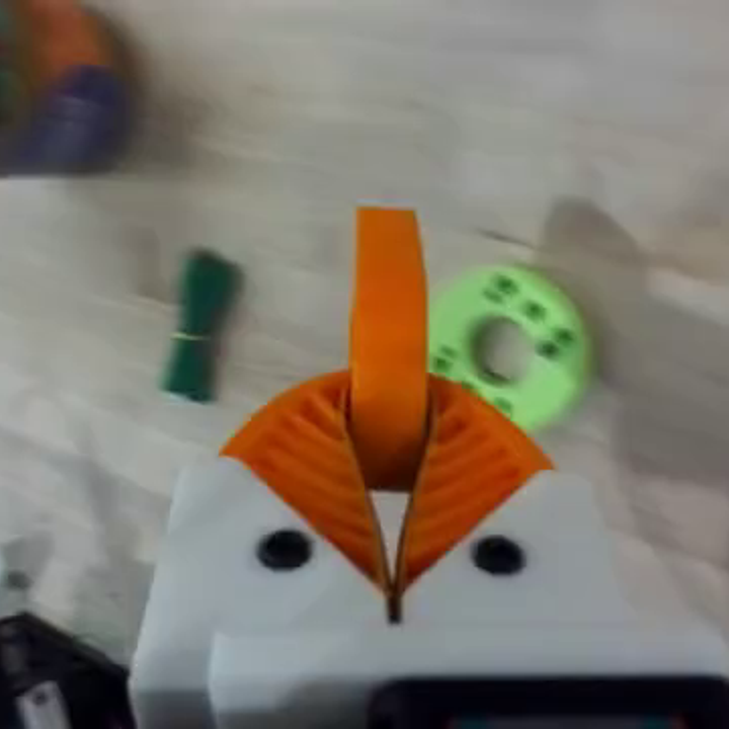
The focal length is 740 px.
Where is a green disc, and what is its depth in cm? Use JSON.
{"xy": [501, 292], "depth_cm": 39.4}
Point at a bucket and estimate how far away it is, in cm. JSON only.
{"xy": [43, 120], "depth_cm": 44.2}
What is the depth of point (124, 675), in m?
0.566
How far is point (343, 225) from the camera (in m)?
0.449
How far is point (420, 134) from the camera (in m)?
0.421
